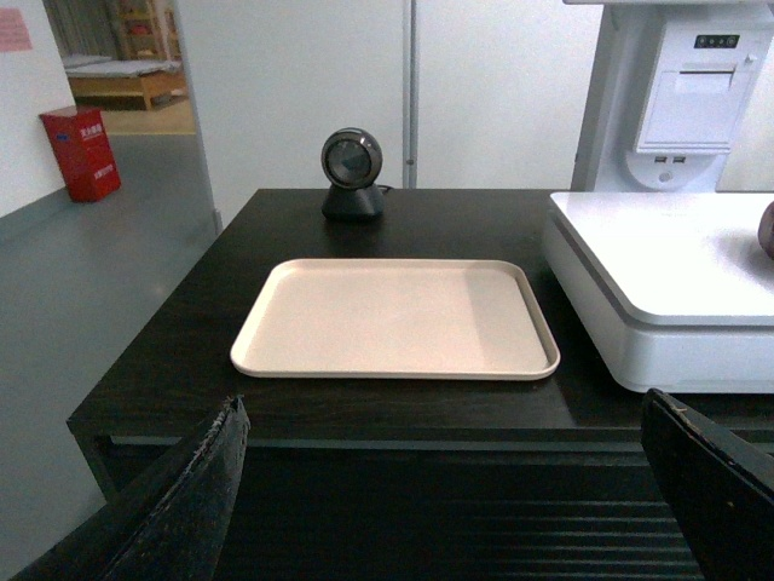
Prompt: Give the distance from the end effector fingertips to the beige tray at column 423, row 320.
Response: 413 mm.

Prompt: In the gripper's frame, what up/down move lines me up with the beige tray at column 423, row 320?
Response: 208 mm down.

